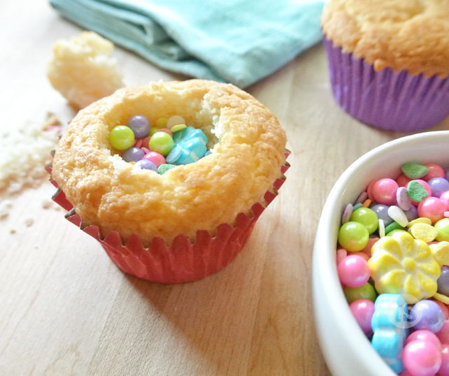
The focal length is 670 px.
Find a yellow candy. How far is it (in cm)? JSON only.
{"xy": [404, 267], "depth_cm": 17.3}
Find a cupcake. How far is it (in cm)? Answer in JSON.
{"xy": [179, 193], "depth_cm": 18.2}
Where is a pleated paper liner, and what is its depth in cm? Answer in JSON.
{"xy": [180, 248], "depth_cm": 18.5}
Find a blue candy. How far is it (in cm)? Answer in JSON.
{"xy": [390, 328], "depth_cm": 16.3}
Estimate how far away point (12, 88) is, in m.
0.27
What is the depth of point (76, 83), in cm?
25.0
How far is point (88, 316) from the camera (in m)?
0.20
